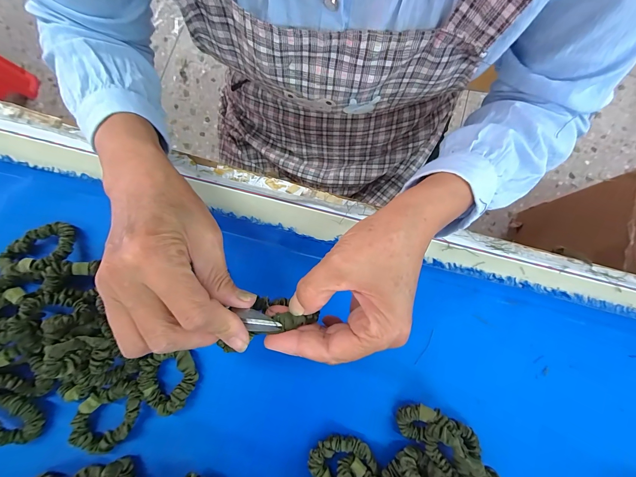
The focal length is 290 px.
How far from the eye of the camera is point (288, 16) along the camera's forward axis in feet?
0.726

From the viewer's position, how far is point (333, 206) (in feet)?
1.027

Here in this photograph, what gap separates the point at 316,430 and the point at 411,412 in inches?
3.70

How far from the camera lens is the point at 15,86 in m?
1.017

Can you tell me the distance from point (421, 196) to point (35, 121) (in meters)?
0.440

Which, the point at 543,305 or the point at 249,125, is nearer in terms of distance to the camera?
the point at 543,305

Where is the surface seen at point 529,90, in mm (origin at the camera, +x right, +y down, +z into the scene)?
(179, -125, 242)

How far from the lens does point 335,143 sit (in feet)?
1.283

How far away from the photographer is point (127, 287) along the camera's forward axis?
16.3 cm

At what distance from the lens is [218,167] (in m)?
0.333

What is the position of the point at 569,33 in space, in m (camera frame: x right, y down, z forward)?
(0.171, -0.140, 0.196)

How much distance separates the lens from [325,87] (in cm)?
26.2

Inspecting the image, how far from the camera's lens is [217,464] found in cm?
27.3

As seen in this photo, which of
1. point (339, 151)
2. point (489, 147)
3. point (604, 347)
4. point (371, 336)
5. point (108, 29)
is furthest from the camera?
point (339, 151)

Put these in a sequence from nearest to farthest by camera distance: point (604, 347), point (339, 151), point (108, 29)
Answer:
point (108, 29) → point (604, 347) → point (339, 151)

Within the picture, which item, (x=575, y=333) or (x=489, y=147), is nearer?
(x=489, y=147)

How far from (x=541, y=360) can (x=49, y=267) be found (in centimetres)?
49.8

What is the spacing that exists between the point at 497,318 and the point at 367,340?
0.199 metres

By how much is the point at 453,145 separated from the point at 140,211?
254mm

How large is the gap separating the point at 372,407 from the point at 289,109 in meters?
0.358

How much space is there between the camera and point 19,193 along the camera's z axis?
1.081 ft

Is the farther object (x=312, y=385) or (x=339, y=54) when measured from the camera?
(x=312, y=385)

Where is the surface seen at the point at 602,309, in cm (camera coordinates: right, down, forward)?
(28.7, 7.2, 28.9)
